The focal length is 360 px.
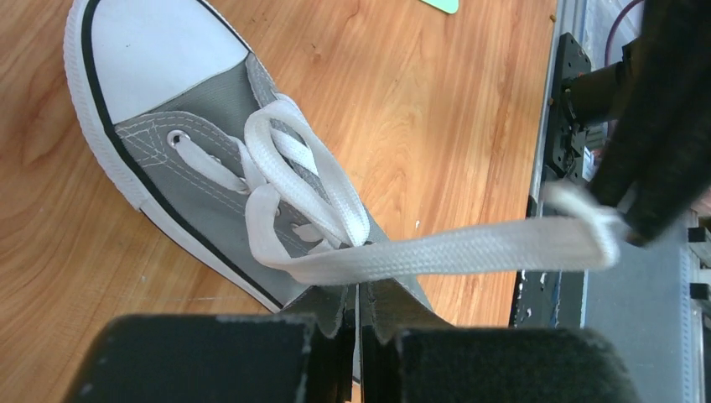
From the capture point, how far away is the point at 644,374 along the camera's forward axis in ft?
1.610

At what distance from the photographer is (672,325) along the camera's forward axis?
0.577 metres

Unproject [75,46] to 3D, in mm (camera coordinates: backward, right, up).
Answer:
(-142, -114, 63)

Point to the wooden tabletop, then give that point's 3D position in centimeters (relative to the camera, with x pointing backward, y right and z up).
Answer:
[436,101], at (-31.6, 6.5, 9.0)

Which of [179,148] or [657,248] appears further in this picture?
[657,248]

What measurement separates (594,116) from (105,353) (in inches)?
19.83

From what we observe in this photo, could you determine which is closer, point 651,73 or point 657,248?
point 651,73

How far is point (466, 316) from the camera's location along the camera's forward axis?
30.5 centimetres

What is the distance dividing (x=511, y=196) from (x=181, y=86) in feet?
1.026

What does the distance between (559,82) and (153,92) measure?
451 mm

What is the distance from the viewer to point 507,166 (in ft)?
1.200

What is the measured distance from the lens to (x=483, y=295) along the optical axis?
32.1 cm

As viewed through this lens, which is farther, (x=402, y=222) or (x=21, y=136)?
(x=402, y=222)

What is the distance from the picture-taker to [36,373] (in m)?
0.149

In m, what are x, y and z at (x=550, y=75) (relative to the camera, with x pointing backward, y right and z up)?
(-0.446, 0.234, 0.161)

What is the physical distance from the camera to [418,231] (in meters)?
0.285

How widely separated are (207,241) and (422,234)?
16.8 cm

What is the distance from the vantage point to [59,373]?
0.153 meters

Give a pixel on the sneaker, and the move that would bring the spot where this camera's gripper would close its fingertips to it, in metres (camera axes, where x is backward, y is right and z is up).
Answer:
[193, 193], offset (-0.013, -0.075, 0.023)
